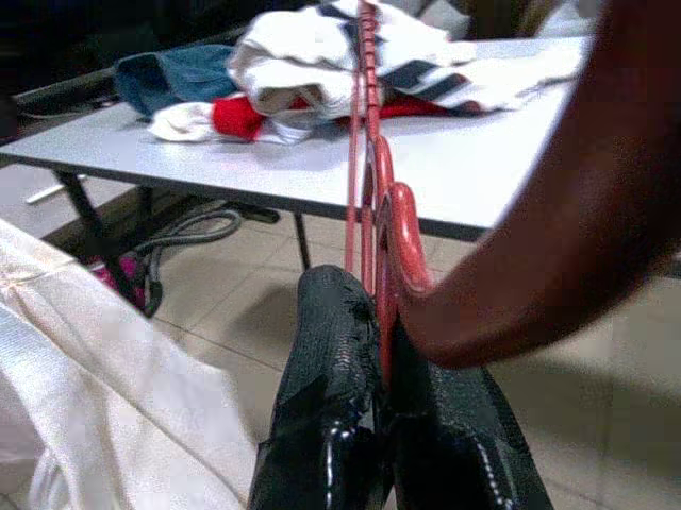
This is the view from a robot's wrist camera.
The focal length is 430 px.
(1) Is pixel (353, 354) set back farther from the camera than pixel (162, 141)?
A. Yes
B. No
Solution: B
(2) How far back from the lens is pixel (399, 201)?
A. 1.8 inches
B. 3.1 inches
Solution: B
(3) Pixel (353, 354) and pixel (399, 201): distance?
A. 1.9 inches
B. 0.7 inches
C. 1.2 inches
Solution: C
